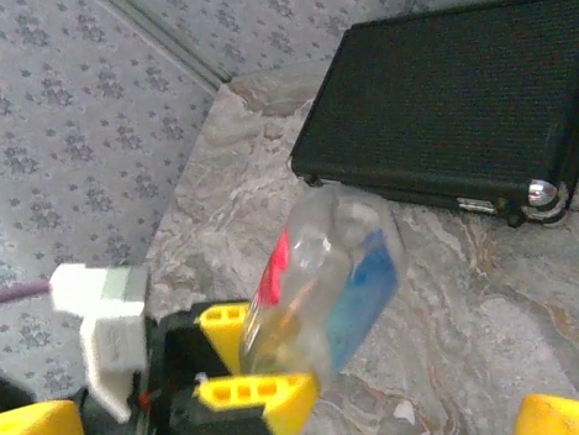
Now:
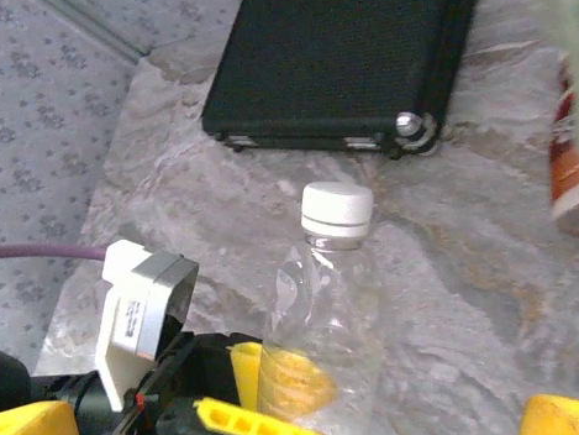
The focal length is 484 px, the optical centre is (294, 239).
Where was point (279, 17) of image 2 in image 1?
[386, 59]
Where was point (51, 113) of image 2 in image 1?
[129, 133]
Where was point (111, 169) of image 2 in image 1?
[183, 196]
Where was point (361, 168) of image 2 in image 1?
[467, 230]
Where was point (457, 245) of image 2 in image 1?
out of view
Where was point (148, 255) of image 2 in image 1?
moved
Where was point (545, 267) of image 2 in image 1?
out of view
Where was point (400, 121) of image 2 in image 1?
[532, 190]
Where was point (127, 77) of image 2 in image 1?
[206, 102]
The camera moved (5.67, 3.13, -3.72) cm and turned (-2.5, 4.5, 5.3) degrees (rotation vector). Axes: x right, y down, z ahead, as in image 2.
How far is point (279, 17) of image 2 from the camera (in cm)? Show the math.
In image 1: (386, 59)
Lens distortion: small
Corrected for the turn = (386, 59) rotated by (2.5, -4.5, -5.3) degrees = (330, 31)
Shift in x = 330 − 279 = 51 px
Pixels from centre = 330 − 294 = 36 px
Depth = (focal length × move right − pixels from centre × move ahead) / shift = (484 × 5.67 − 36 × (-3.72)) / 51 = (2744.28 − (-133.92)) / 51 = 2878.2 / 51 = 56.4 cm
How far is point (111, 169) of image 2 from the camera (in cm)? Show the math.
In image 1: (183, 196)
Lens distortion: small
Corrected for the turn = (183, 196) rotated by (2.5, -4.5, -5.3) degrees = (137, 186)
Shift in x = 137 − 111 = 26 px
Pixels from centre = 137 − 294 = -157 px
Depth = (focal length × move right − pixels from centre × move ahead) / shift = (484 × 5.67 − (-157) × (-3.72)) / 26 = (2744.28 − 584.04) / 26 = 2160.24 / 26 = 83.1 cm
